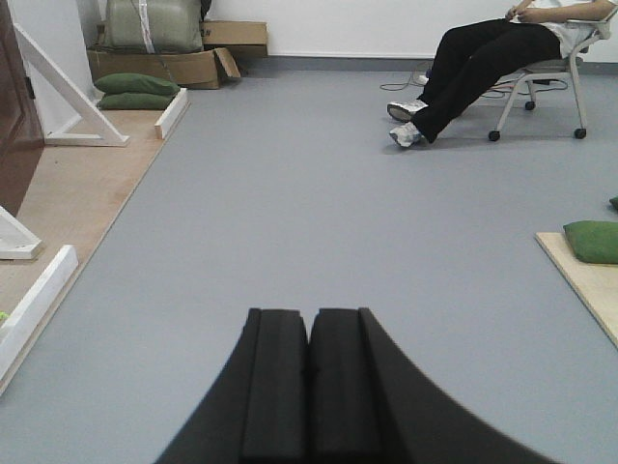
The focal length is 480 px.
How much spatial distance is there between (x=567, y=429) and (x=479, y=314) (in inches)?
15.46

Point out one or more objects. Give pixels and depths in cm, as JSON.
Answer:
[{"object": "green bag", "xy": [591, 241], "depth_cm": 166.9}]

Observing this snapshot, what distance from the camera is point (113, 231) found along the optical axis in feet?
5.855

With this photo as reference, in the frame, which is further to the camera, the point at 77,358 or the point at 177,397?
the point at 77,358

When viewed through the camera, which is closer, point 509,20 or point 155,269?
point 155,269

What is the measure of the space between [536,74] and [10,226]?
2.469m

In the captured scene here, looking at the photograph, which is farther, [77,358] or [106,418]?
[77,358]

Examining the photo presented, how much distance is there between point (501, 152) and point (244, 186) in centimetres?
135.7

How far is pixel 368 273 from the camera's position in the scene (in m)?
1.600

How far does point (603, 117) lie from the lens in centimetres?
299.1

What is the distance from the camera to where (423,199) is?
204.5 cm

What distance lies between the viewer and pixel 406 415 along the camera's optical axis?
9.3 centimetres

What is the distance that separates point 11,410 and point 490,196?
184.0 centimetres

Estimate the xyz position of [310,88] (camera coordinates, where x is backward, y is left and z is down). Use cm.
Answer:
(-340.7, -1.1, -90.5)

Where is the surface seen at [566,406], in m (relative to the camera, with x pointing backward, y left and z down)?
(-1.167, -0.625, 0.465)

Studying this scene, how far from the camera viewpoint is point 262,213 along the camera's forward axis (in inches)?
75.79

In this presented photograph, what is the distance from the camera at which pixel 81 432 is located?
1071 millimetres

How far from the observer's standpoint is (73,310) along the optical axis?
4.637ft
